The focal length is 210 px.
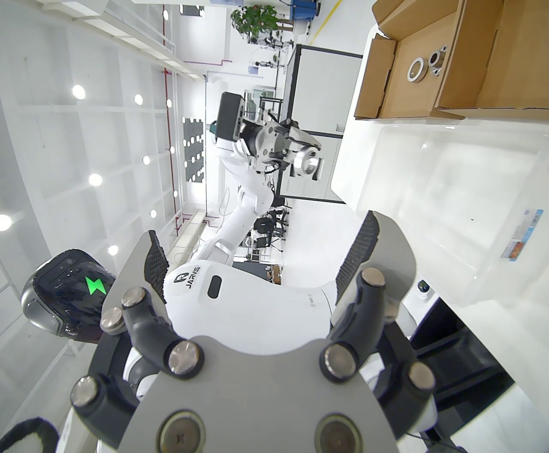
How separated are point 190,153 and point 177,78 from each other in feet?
7.05

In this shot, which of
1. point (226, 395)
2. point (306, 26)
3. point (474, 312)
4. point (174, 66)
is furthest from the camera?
point (174, 66)

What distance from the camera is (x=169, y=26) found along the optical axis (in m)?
5.07

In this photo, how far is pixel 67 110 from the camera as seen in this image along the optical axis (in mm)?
3206

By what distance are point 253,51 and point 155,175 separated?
4.28 m

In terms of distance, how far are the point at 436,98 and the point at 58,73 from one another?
190.06 inches

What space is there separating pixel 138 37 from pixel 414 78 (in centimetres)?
529.2

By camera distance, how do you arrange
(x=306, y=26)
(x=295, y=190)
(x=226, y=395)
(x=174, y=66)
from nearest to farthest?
(x=226, y=395) < (x=295, y=190) < (x=306, y=26) < (x=174, y=66)

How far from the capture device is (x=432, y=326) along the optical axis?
2.343 ft

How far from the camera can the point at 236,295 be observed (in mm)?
448

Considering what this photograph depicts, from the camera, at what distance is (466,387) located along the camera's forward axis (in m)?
0.53

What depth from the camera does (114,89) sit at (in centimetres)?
407.7

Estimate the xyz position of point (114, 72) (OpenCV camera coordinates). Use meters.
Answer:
(-2.980, -3.020, 4.021)

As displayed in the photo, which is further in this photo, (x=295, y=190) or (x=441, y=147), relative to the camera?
(x=295, y=190)

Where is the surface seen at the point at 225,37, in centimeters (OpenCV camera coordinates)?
(-96.5, -488.6, 529.8)

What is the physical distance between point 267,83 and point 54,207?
5.62 metres

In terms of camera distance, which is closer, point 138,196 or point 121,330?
point 121,330

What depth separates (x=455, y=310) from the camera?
0.31 metres

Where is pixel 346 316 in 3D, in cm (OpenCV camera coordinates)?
(2.8, 3.2, 6.6)

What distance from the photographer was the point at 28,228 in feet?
9.06

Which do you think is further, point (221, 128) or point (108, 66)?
point (108, 66)

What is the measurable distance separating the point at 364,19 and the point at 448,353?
2.84 metres

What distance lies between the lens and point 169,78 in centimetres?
573.6
